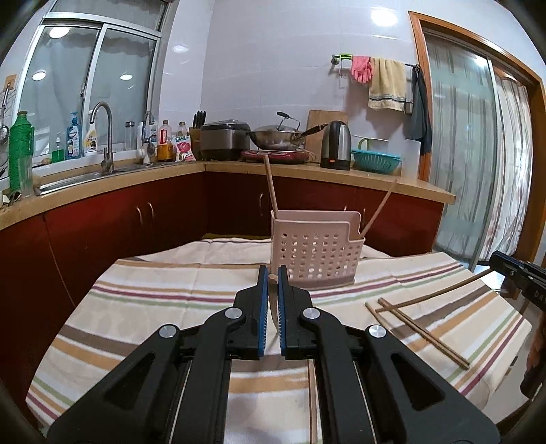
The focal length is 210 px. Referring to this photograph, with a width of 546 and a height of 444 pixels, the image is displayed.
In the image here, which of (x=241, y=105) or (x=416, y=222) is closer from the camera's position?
(x=416, y=222)

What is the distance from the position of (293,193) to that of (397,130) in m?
0.845

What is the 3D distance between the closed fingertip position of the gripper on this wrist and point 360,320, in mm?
277

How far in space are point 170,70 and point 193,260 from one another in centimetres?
149.7

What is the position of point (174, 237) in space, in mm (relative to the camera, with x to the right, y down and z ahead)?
(-444, 75, 872)

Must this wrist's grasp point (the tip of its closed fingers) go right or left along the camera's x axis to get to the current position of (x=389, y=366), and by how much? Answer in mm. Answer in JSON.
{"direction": "right", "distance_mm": 36}

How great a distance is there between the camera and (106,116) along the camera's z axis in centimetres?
87.2

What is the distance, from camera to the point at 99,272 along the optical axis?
0.523m

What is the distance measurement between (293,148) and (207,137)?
481mm

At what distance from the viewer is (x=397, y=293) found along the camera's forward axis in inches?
14.85

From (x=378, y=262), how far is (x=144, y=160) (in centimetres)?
132.3

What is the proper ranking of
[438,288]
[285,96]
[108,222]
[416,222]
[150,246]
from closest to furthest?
1. [438,288]
2. [108,222]
3. [416,222]
4. [150,246]
5. [285,96]

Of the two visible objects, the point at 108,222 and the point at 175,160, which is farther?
the point at 175,160

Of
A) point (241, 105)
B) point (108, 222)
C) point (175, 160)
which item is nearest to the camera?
point (108, 222)

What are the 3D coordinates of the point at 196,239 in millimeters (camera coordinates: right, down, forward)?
(-393, 95, 1019)

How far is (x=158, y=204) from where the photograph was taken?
764 mm

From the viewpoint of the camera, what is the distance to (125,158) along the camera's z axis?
40.68 inches

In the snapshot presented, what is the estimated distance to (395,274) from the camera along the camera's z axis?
17.67 inches

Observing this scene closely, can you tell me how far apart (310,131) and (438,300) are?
84.9 cm

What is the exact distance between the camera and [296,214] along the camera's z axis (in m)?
0.409

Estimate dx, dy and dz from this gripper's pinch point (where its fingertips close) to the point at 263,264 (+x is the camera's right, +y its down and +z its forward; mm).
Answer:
(-24, 71, 377)

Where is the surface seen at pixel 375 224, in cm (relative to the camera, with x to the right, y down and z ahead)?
(40.0, 1.6, 75.7)

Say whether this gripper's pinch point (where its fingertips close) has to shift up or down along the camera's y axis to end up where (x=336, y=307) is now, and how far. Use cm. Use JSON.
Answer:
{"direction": "down", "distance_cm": 12.4}

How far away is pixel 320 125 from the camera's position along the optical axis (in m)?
0.859

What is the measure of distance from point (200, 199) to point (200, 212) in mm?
69

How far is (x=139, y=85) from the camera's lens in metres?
1.095

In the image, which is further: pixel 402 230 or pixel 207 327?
pixel 402 230
